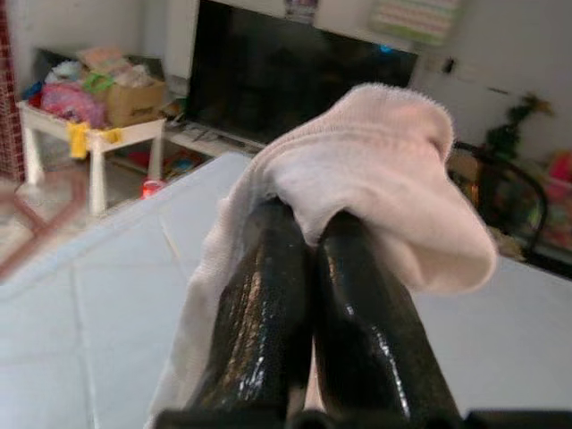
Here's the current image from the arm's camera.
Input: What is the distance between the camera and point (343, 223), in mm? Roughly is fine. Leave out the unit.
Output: 73
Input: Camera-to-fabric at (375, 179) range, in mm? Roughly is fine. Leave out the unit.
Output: 82
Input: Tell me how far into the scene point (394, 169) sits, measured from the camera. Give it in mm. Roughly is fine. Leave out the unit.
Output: 85
